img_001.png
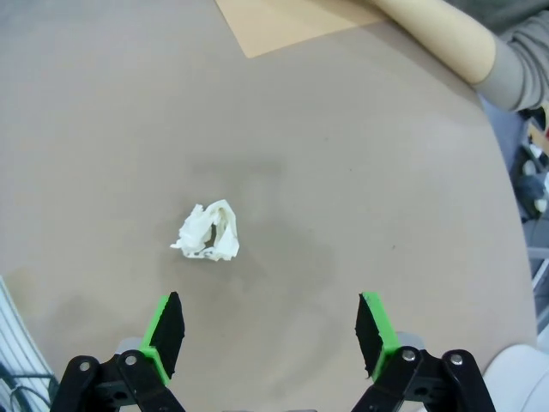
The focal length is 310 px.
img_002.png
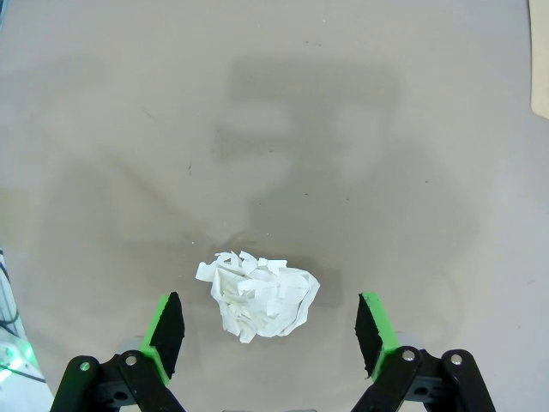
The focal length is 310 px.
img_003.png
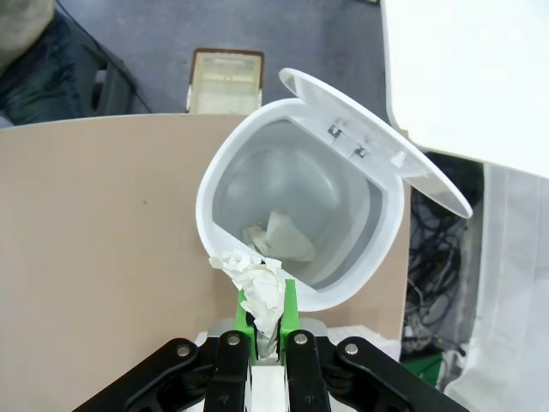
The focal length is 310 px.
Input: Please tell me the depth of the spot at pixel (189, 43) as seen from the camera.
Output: approximately 45.6 in
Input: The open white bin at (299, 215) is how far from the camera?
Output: approximately 12.1 in
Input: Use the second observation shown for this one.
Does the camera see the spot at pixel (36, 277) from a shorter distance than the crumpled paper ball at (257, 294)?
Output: no
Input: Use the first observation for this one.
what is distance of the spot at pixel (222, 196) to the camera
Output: approximately 10.7 in
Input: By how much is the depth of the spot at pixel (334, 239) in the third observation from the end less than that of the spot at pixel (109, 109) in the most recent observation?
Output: 24.4 in
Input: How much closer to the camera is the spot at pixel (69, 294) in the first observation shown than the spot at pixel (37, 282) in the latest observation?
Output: 1.8 in
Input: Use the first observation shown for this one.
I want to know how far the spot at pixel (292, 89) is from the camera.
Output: approximately 11.0 in
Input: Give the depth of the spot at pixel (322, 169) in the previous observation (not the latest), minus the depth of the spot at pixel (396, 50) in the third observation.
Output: -8.5 in
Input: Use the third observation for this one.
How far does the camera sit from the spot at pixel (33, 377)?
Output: approximately 11.7 in
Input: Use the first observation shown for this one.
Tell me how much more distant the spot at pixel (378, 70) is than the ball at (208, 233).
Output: approximately 1.6 in
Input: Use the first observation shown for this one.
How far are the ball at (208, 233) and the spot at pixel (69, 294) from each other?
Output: approximately 6.3 in
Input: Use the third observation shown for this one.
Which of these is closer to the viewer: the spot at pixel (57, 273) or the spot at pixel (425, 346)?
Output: the spot at pixel (57, 273)
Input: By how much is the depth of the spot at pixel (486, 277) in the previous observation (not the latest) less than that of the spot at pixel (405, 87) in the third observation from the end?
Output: 5.8 in
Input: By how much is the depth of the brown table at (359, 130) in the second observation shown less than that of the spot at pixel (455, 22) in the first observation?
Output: 4.6 in
